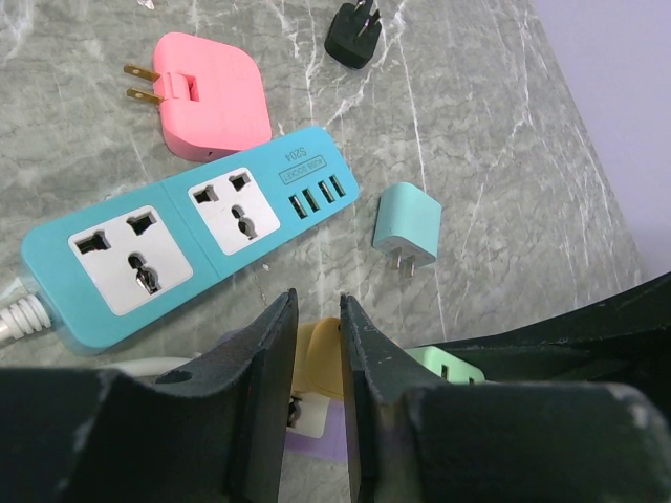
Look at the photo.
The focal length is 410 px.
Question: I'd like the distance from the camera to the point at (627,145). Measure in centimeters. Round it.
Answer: Approx. 59 centimeters.

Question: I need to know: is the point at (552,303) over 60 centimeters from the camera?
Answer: Nope.

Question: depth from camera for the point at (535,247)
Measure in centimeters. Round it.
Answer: Approx. 41 centimeters.

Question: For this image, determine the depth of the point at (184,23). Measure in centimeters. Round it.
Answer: Approx. 23 centimeters.

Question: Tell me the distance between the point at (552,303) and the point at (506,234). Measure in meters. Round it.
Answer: Approx. 0.09 meters.

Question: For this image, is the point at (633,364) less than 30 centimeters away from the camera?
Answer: Yep.

